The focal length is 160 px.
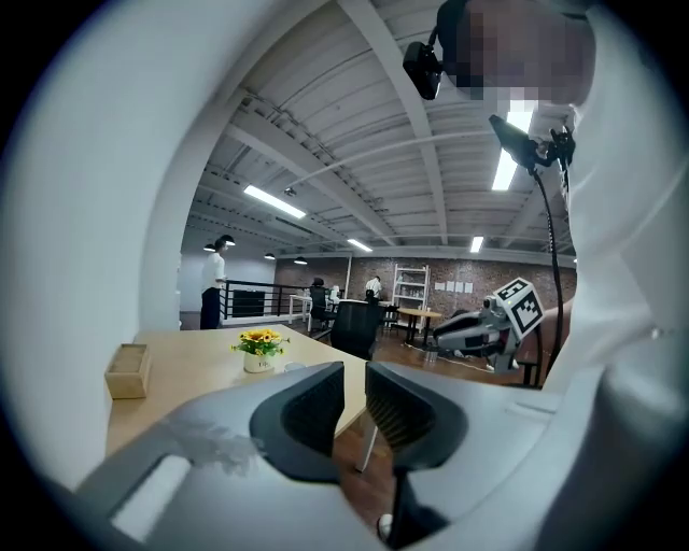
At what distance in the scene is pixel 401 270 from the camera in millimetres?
4412

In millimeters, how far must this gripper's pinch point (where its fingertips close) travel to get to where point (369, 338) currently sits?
1471

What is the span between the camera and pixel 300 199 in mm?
2918

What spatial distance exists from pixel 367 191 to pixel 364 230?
151.0cm

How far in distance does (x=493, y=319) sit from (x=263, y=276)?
532.7 cm

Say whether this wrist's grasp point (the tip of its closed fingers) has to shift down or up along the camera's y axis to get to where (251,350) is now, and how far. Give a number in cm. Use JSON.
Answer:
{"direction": "down", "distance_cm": 23.6}

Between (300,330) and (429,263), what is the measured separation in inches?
144.65

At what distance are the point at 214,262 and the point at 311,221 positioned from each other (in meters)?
2.41

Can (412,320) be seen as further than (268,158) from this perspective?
Yes

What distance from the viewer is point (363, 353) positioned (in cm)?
140.9

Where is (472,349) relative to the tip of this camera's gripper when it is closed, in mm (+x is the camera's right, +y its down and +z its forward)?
(205, 70, 115)

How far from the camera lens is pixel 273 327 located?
1.14 m

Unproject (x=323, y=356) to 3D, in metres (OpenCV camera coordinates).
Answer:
(-0.128, 0.421, 0.802)

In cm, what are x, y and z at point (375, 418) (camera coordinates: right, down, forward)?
(1.9, 9.8, 9.1)

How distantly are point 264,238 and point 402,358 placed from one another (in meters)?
4.90

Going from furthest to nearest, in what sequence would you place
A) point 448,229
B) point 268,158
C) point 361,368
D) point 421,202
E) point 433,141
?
point 448,229 > point 421,202 > point 268,158 > point 433,141 > point 361,368

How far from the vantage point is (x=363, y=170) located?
211.4 cm

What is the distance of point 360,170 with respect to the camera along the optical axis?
212.1 centimetres

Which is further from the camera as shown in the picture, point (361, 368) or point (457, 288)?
point (457, 288)

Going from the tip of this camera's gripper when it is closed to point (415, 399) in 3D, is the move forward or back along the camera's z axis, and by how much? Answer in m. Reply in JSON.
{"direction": "back", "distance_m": 0.049}

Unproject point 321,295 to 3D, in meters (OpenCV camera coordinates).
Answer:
(-0.515, 0.358, 3.126)

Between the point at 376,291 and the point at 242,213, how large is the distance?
156.11 inches

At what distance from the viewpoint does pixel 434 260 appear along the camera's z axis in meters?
4.15

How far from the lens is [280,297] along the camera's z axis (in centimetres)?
384.6

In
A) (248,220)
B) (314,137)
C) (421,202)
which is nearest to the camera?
(314,137)

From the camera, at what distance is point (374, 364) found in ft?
0.32

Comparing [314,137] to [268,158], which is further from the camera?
[268,158]
